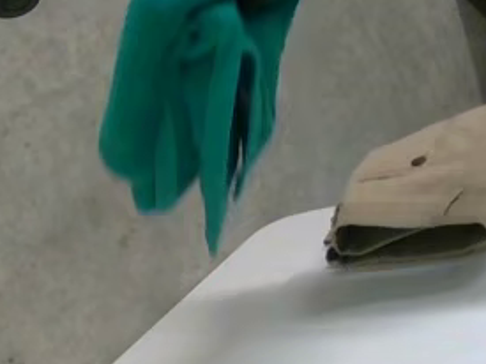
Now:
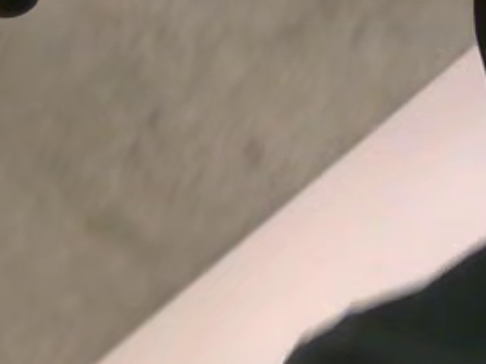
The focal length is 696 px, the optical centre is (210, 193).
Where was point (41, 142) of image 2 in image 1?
out of view
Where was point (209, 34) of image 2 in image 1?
out of view
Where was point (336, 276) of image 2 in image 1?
out of view
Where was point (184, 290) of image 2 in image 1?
out of view
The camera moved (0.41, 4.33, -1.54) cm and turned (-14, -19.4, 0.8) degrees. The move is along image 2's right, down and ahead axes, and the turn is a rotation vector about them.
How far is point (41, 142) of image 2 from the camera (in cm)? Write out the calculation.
In image 1: out of view, so can't triangulate
Estimated depth ~ 68.5 cm
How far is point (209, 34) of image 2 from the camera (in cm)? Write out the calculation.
In image 1: out of view, so can't triangulate
Estimated depth ~ 75.8 cm
